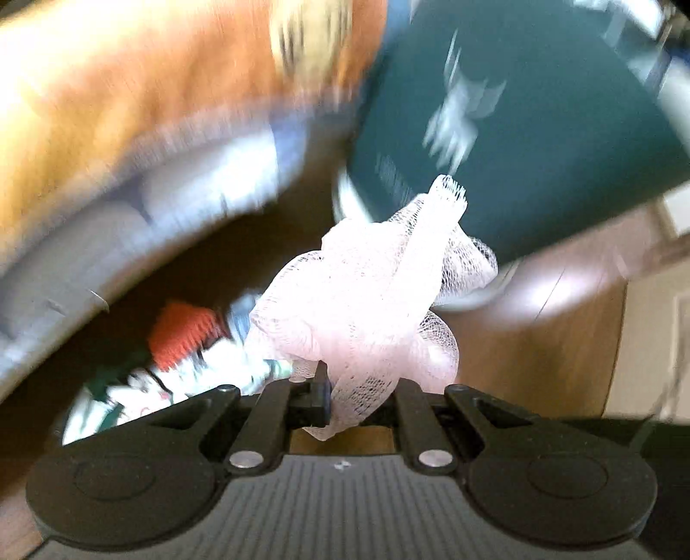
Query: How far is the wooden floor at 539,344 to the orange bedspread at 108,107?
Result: About 76.1 centimetres
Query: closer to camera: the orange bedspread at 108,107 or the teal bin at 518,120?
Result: The orange bedspread
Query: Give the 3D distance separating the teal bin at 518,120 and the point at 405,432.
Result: About 18.3 centimetres
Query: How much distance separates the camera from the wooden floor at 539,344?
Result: About 59.9 centimetres
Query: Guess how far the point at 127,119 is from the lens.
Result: About 10.9 centimetres
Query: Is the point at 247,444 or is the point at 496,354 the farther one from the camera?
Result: The point at 496,354
